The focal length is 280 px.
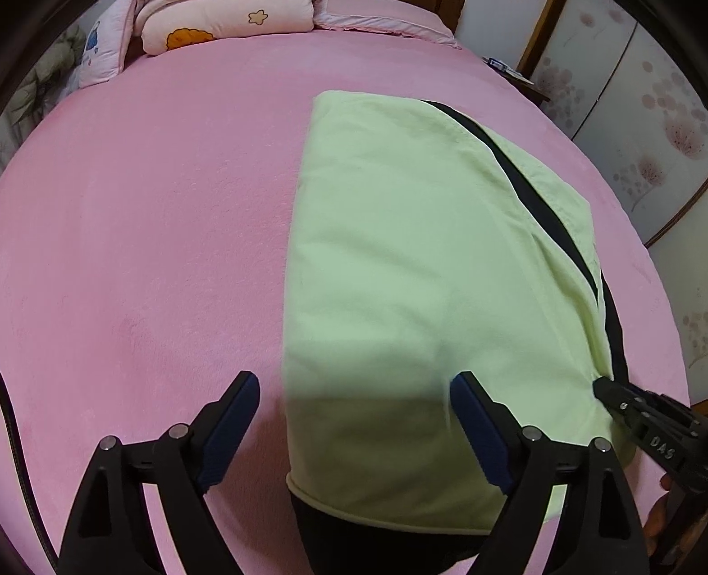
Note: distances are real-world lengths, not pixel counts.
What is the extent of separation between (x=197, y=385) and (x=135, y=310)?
0.073 m

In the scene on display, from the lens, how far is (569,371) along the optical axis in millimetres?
137

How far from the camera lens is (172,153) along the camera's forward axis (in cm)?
22.9

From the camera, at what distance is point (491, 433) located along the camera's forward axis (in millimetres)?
71

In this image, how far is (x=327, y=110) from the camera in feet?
0.542

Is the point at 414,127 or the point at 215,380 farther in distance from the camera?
the point at 414,127

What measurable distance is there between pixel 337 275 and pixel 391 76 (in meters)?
0.518

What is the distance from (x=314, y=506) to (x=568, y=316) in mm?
197

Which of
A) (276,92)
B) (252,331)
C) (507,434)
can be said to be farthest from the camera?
(276,92)

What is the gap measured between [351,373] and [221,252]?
5.23 inches

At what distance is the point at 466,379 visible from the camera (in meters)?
0.097

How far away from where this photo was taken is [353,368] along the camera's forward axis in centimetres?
10.0

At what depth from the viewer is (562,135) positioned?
505 millimetres

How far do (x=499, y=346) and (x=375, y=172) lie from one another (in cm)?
11.7

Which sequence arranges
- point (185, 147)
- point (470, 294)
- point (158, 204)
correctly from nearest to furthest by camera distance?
point (470, 294)
point (158, 204)
point (185, 147)

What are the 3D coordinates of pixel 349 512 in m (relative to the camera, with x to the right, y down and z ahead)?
(-0.002, 0.086, 0.081)

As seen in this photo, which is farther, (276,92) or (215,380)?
(276,92)

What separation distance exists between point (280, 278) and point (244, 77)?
43.0cm

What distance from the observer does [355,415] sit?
9.5 cm

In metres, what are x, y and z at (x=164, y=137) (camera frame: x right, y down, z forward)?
(-0.233, -0.190, 0.246)

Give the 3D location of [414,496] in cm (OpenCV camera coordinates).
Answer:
(2.5, 8.4, 8.6)

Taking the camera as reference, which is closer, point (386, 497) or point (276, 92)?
point (386, 497)

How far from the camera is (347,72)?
1.323 feet
